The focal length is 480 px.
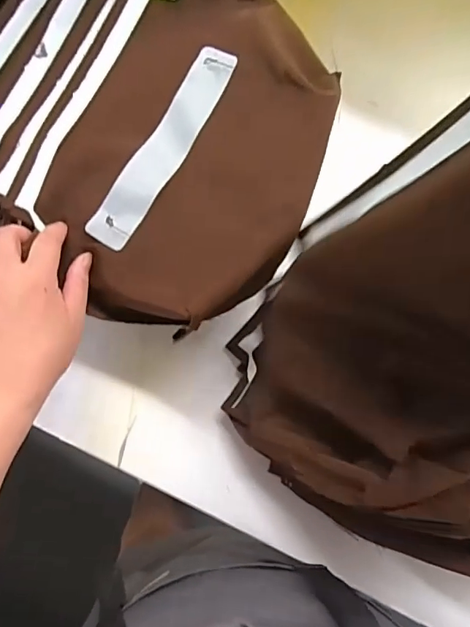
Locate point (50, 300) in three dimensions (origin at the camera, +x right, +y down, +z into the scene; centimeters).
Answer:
(-13.6, -0.9, 34.9)

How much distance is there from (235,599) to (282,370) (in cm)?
17.5

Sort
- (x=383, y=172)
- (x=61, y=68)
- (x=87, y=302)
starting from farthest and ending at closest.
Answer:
(x=61, y=68) > (x=87, y=302) > (x=383, y=172)

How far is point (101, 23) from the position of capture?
0.432m

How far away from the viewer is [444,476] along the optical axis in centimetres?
35.2

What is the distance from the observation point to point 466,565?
14.19 inches

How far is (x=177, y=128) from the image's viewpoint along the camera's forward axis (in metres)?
0.430

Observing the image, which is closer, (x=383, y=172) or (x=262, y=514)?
(x=383, y=172)

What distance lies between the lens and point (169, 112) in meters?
0.434

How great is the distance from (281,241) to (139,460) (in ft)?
0.768

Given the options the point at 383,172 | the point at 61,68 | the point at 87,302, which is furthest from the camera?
the point at 61,68

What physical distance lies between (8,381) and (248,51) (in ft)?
1.086

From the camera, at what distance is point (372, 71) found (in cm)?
52.7

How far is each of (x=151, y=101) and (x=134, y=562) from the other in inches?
20.36

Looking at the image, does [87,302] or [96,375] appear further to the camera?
[96,375]

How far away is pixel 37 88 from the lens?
430 millimetres

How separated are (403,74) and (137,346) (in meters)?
0.386

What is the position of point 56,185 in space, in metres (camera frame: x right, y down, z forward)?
(-0.155, -0.109, 0.418)

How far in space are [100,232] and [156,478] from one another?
0.226 m

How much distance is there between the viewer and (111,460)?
432 mm

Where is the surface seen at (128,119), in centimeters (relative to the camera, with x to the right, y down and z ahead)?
(-9.4, -16.7, 43.1)

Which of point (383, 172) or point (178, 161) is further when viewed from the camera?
point (178, 161)

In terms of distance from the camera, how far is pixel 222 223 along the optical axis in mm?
393
